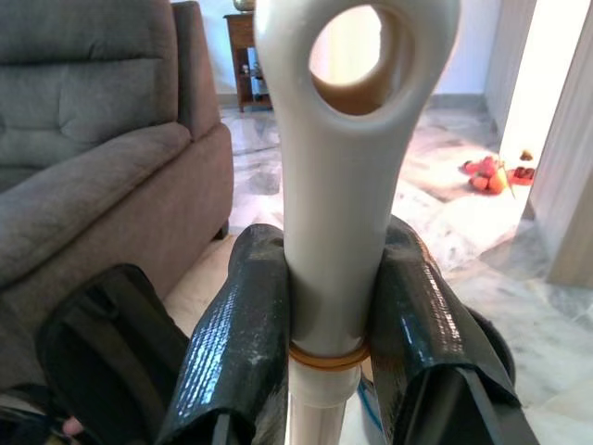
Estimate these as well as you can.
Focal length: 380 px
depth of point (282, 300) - 6.8 centimetres
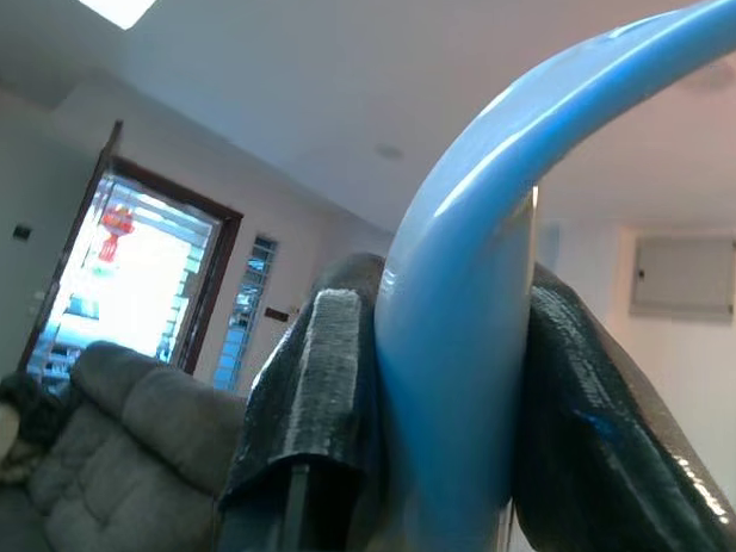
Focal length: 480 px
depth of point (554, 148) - 5.8 centimetres
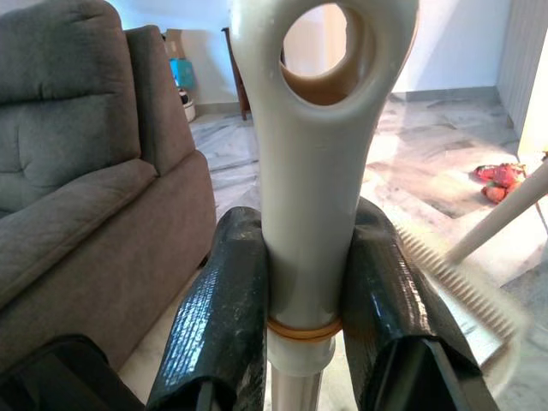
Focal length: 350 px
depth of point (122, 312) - 83.4 centimetres
